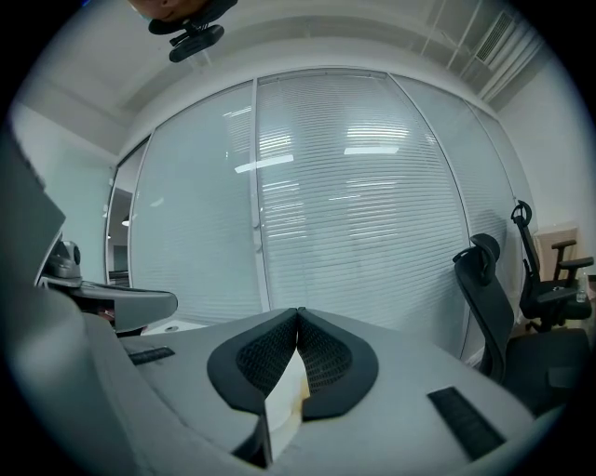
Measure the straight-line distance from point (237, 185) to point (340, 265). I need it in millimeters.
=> The distance is about 571 mm.
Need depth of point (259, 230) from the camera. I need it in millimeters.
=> Looks like 550 mm.
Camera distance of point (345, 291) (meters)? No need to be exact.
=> Looks like 0.51 m.
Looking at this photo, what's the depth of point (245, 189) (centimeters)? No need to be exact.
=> It's about 59 cm away.
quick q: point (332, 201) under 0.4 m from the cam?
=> No
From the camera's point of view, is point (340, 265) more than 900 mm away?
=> No
